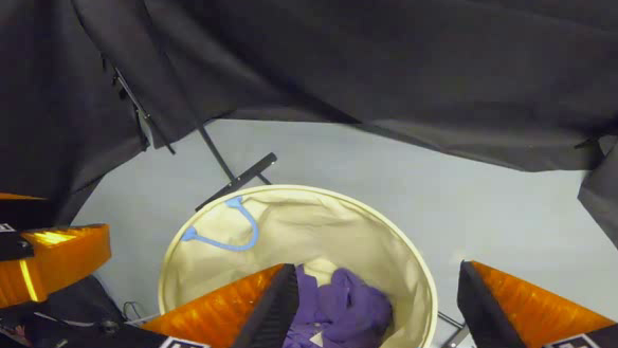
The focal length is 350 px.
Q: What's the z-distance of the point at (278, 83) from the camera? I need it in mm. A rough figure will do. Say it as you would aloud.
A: nine hundred twenty-eight millimetres
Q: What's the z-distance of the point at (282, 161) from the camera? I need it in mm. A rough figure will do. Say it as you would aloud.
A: one thousand seventy-eight millimetres
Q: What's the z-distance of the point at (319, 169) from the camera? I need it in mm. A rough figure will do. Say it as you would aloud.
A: one thousand thirty-one millimetres
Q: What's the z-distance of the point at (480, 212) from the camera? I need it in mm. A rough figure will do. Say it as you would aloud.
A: eight hundred sixty-three millimetres
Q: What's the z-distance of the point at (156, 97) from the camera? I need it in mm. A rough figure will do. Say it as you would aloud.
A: one thousand eighty-five millimetres
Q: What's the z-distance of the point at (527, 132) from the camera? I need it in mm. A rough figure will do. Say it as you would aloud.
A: seven hundred eighty-nine millimetres
